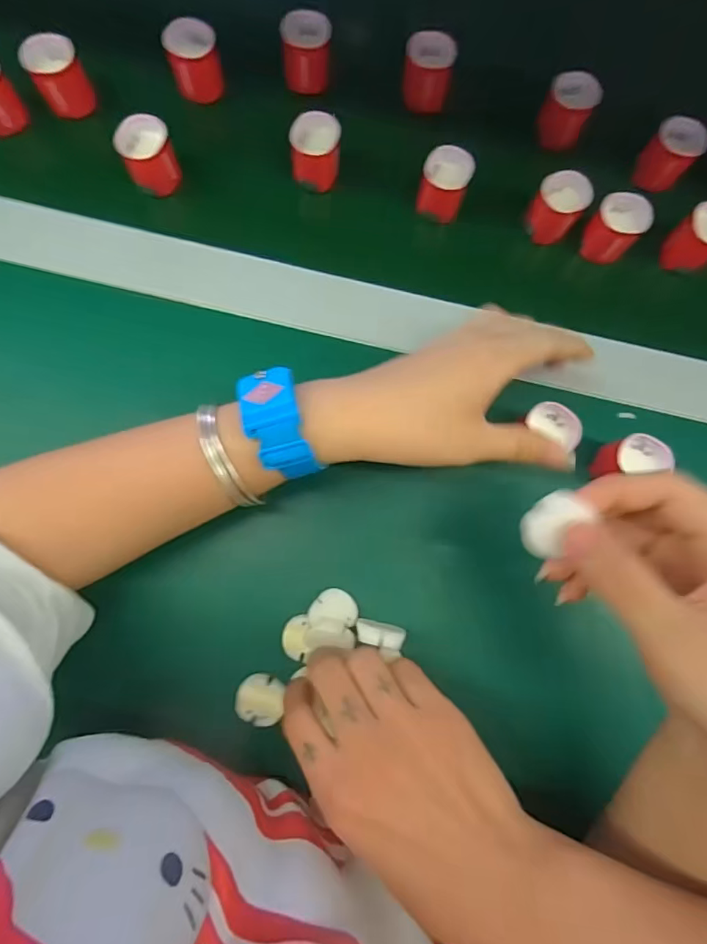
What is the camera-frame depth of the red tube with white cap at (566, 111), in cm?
34.5
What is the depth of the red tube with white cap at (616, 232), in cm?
34.0
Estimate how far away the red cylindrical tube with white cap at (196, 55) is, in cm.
34.8
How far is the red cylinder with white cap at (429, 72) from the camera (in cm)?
35.5
